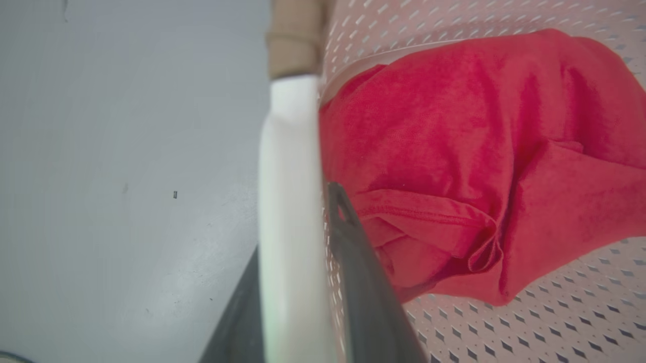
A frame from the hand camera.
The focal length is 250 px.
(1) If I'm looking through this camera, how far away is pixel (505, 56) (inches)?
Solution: 7.8 in.
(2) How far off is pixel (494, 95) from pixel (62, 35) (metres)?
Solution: 0.558 m.
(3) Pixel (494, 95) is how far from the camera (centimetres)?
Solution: 20.3 cm.
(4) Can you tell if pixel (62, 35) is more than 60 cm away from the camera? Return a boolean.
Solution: False
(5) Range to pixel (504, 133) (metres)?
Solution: 0.201 m.
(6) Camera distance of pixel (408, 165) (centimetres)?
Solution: 21.7 cm.
